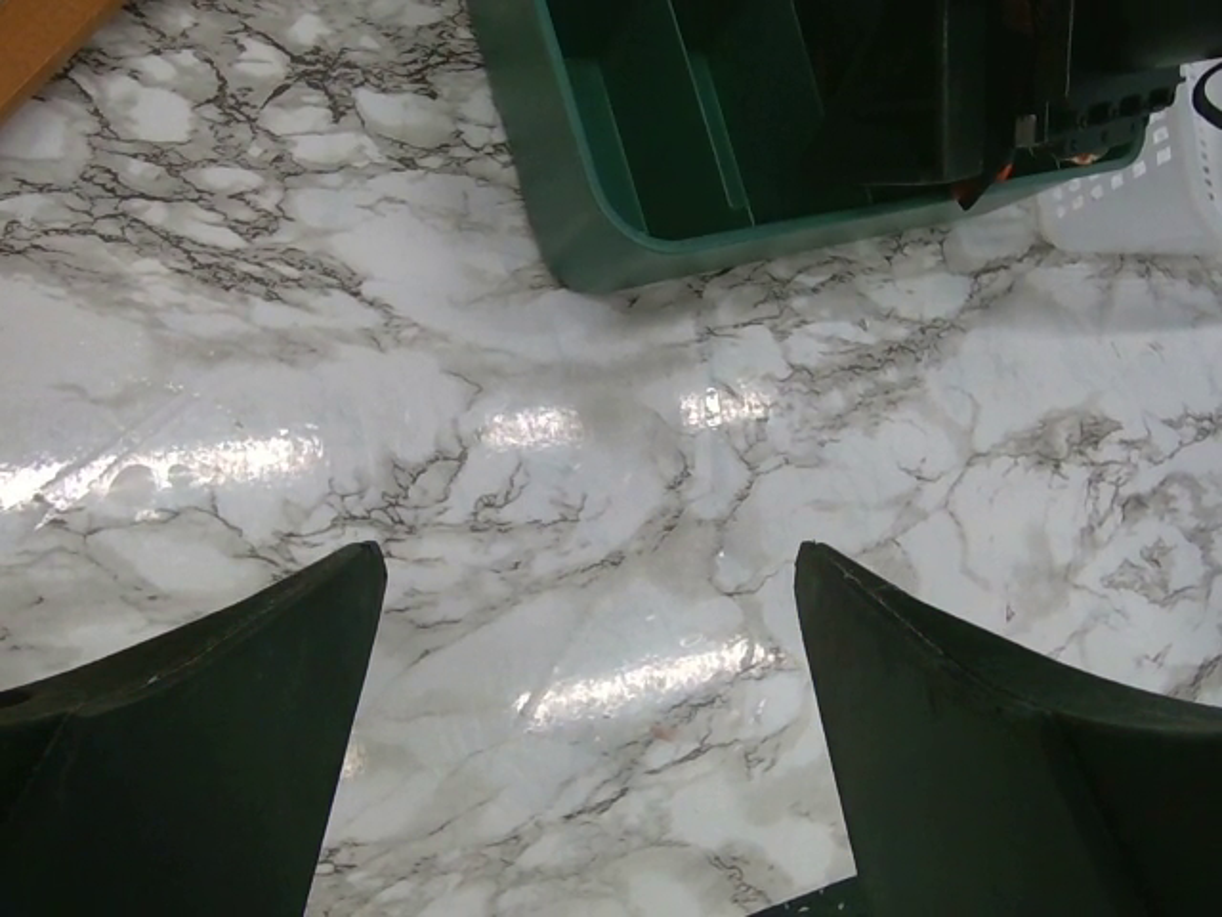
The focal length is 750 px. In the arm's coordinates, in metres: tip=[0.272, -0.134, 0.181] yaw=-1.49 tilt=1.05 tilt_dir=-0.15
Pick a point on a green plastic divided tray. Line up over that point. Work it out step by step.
Green plastic divided tray: at (659, 115)
Where the gripper would land: (443, 565)
Error right in the picture ~ 0.073 m
Error up in the picture ~ 0.183 m
Picture right, in the arm's axes = (cos(yaw), sin(yaw)) = (cos(-1.49), sin(-1.49)) = (0.081, -0.997)
Picture up, in the arm's axes = (-sin(yaw), cos(yaw)) = (0.997, 0.081)
Move = error right * picture right + error up * picture up = 0.073 * (0.081, -0.997) + 0.183 * (0.997, 0.081) = (0.188, -0.058) m
New position = tip + move = (0.272, -0.134) + (0.188, -0.058) = (0.460, -0.192) m
Distance to move = sqrt(0.188**2 + (-0.058)**2) = 0.197 m
Lined up before moving (within 0.02 m)? 0.197 >= 0.02, so no
